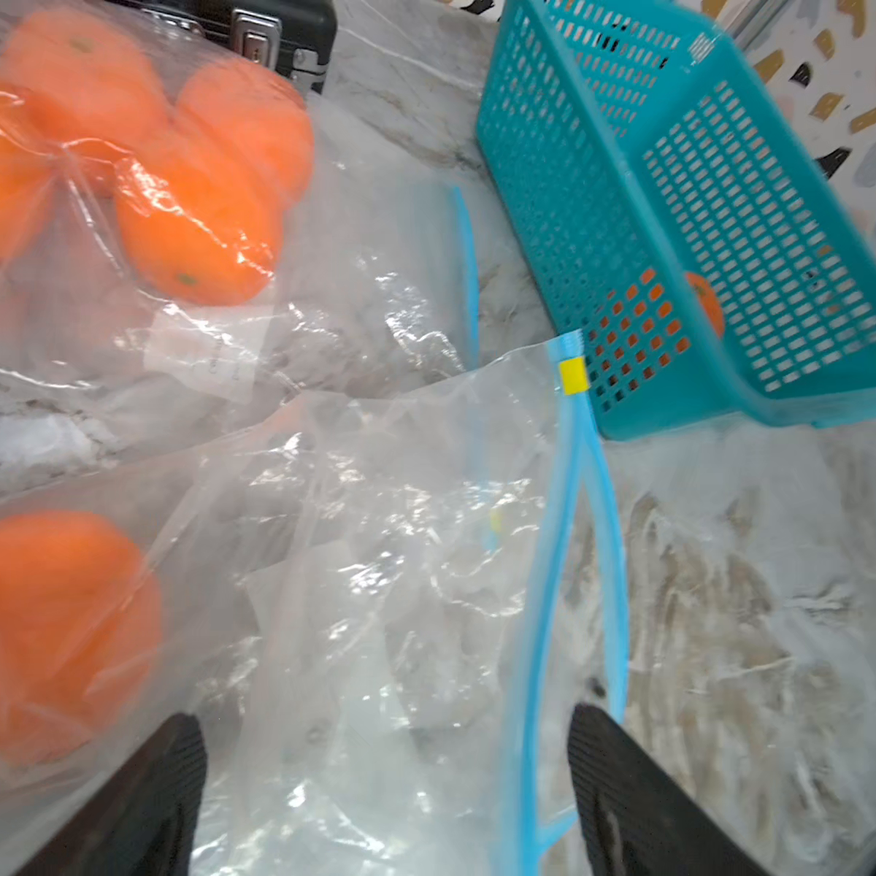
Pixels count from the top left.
The black case at (282, 34) relative to the end effector axis, up/down, as seen from the wrist camera, in inches? Reply in plain English.
Moving 6.4 inches up aligns it.
Would you need to slide right to line up with the black case at (282, 34)? (Y/N)
N
how far the bag at (306, 579) from gripper fingers
Measure in inches. Reply in plain English.
My estimate: 5.2 inches.
